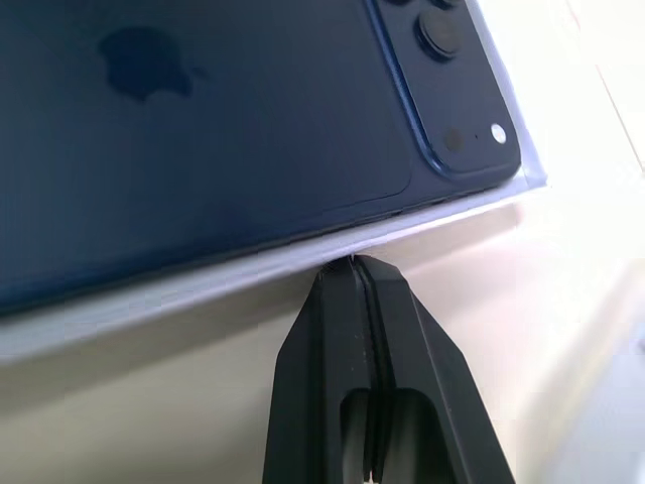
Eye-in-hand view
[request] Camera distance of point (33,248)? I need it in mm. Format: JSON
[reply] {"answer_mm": 61}
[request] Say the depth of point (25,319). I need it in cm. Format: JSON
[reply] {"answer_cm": 6.1}
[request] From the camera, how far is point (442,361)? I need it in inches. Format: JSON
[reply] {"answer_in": 2.5}
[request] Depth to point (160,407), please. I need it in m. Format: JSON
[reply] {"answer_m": 0.079}
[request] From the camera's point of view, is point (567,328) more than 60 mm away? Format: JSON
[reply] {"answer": true}
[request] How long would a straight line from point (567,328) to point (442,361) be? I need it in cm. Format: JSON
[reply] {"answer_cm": 10.2}
